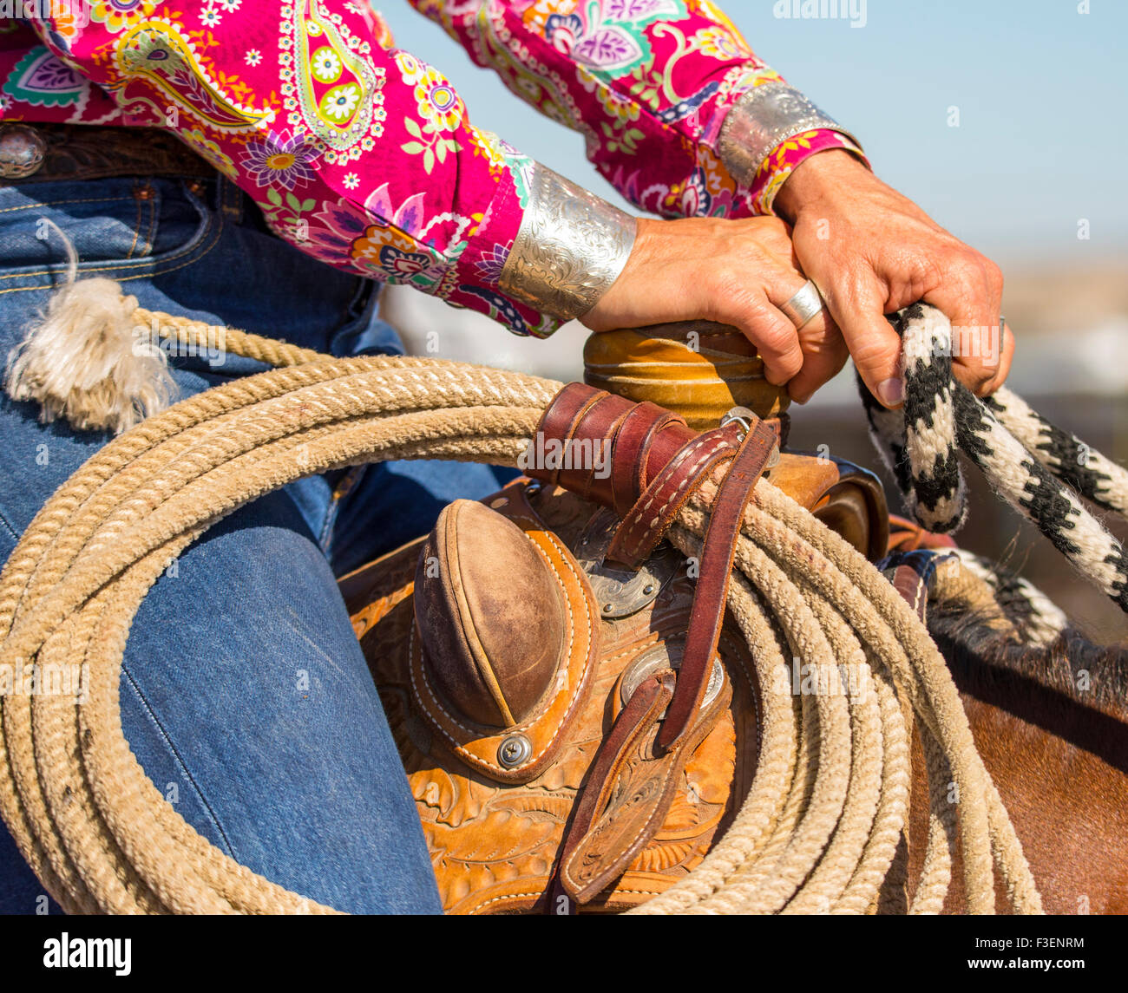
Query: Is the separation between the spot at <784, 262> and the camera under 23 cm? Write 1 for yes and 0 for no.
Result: 0
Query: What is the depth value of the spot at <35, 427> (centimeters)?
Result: 54.1 cm
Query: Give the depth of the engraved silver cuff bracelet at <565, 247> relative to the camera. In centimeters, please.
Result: 55.8 cm
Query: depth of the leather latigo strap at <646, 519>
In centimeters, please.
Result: 51.8 cm
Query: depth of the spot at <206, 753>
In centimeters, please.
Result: 49.3 cm
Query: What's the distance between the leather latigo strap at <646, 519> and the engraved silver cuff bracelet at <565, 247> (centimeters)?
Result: 13.6 cm
